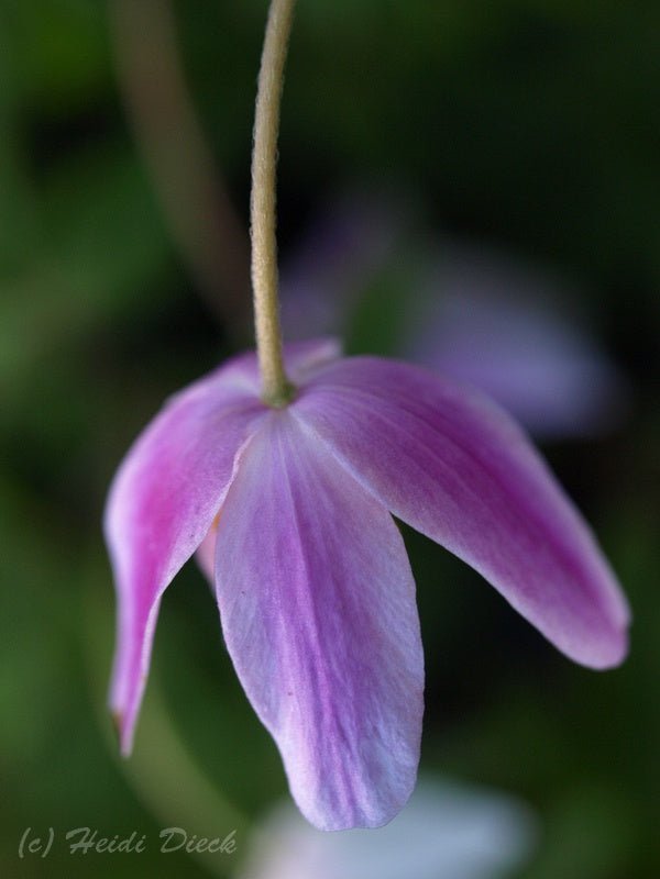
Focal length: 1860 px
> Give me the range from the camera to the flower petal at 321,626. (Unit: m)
0.125 meters
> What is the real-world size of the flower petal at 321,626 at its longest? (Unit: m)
0.028 meters
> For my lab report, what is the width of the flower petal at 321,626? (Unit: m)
0.013 meters
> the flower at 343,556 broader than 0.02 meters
yes
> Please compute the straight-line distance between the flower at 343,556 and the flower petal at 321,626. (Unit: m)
0.005 meters
